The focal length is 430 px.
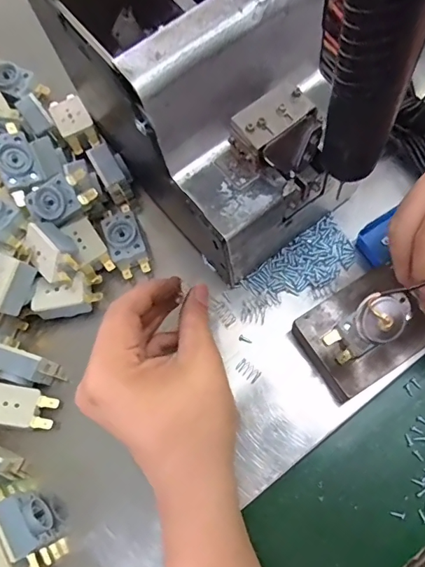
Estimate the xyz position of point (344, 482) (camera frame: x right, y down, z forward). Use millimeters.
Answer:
(97, 145, 290)

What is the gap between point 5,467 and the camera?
0.943 ft

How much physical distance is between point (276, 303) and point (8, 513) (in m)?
0.225

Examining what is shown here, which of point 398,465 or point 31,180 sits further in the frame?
point 31,180

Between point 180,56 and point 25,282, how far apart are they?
0.186 metres

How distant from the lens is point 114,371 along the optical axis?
230mm

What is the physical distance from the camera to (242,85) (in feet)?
0.875

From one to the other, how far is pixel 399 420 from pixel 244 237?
0.178 m

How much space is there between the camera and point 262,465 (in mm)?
283

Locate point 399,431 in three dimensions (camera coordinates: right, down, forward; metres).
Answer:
(0.140, 0.111, 0.298)

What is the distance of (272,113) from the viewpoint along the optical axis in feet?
0.845

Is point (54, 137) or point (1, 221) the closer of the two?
point (1, 221)

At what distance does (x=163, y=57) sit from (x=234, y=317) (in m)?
0.168

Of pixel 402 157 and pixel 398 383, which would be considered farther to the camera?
pixel 402 157

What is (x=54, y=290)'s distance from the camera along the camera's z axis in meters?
0.328

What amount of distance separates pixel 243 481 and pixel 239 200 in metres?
0.184

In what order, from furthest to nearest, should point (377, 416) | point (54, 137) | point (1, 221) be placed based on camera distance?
point (54, 137)
point (1, 221)
point (377, 416)

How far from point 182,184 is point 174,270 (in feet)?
0.444

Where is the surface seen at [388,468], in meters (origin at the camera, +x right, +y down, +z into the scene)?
(0.129, 0.136, 0.289)

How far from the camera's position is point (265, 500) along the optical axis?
0.958ft

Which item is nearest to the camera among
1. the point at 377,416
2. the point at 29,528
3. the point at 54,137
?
the point at 29,528

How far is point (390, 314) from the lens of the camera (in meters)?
0.210

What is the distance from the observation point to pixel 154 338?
30.2 centimetres
